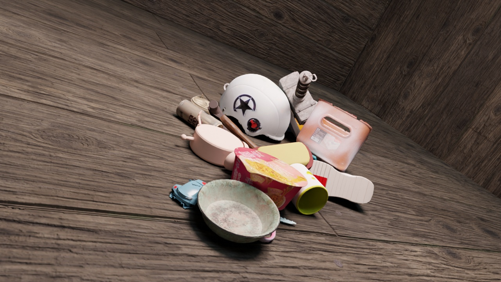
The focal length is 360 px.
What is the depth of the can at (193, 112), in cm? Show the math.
Edges: (182, 100), (223, 127)
Physical size across the view: about 13.9 cm
Size in the image = sqrt((223 - 182)^2 + (127 - 100)^2) = 49 px
Depth = focal length * physical size / size in the image = 360 * 13.9 / 49 = 102.1 cm
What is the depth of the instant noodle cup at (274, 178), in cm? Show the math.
Edges: (234, 151), (297, 192)
Physical size across the view: about 16.9 cm
Size in the image = sqrt((297 - 234)^2 + (192 - 151)^2) = 75 px
Depth = focal length * physical size / size in the image = 360 * 16.9 / 75 = 81.1 cm
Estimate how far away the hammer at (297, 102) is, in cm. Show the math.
Edges: (302, 71), (302, 124)
Physical size across the view: about 17.3 cm
Size in the image = 124 - 71 = 53 px
Depth = focal length * physical size / size in the image = 360 * 17.3 / 53 = 117.5 cm
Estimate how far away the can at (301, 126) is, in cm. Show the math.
Edges: (315, 100), (297, 129)
Physical size across the view: about 13.9 cm
Size in the image = sqrt((315 - 297)^2 + (129 - 100)^2) = 34 px
Depth = focal length * physical size / size in the image = 360 * 13.9 / 34 = 147.2 cm
